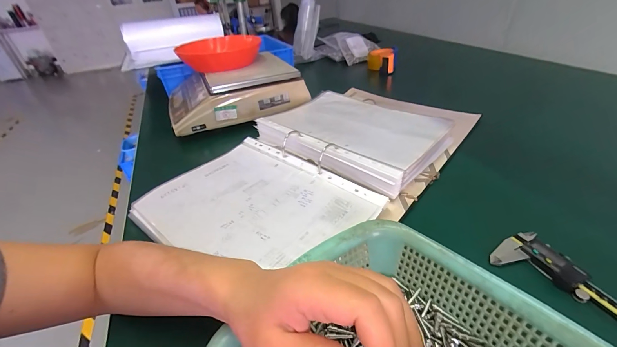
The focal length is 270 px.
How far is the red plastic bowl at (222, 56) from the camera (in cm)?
69.9
